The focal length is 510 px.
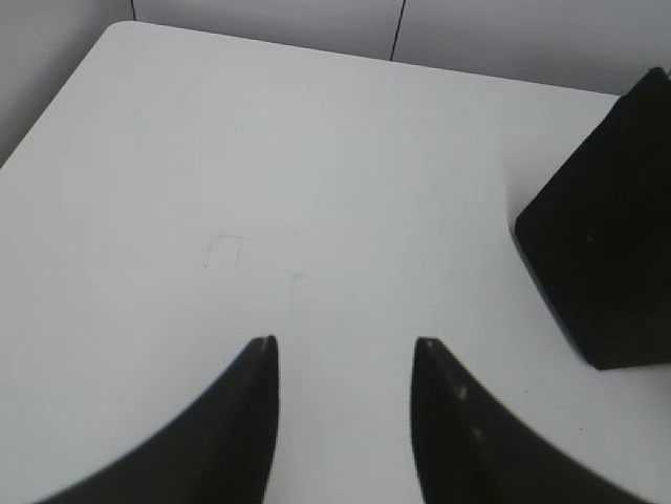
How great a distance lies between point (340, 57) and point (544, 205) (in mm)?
391

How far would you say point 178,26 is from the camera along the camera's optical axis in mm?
775

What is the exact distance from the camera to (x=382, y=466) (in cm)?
34.8

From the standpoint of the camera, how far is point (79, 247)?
1.464 ft

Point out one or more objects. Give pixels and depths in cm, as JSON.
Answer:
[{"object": "bag", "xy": [608, 242], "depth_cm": 38.4}]

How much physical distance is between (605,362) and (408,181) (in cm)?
25.5

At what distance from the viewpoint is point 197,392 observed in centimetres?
37.0

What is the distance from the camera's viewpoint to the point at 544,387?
0.400 metres

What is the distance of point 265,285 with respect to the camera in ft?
1.446

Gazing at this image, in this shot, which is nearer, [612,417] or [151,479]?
[151,479]

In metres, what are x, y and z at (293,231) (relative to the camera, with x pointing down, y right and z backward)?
(-0.005, -0.043, -0.486)

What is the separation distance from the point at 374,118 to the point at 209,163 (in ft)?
0.696

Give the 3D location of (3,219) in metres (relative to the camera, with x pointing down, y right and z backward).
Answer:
(-0.015, -0.296, -0.459)

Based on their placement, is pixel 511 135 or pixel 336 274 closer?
pixel 336 274

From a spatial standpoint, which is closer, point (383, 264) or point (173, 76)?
point (383, 264)

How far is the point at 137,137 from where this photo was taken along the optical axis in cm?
55.7

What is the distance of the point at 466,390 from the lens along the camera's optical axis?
0.093 meters

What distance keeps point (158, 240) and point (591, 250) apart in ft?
1.186
